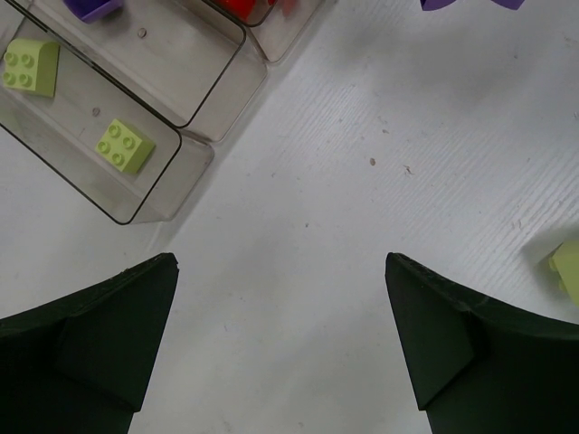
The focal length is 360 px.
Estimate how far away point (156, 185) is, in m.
0.240
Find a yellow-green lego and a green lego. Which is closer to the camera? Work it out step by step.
Yellow-green lego: pixel (31, 61), depth ≈ 29.1 cm
Green lego: pixel (564, 261), depth ≈ 23.3 cm
Comparison: 23.3 < 29.1
Closer: green lego
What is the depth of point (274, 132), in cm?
28.2
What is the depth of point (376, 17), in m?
0.265
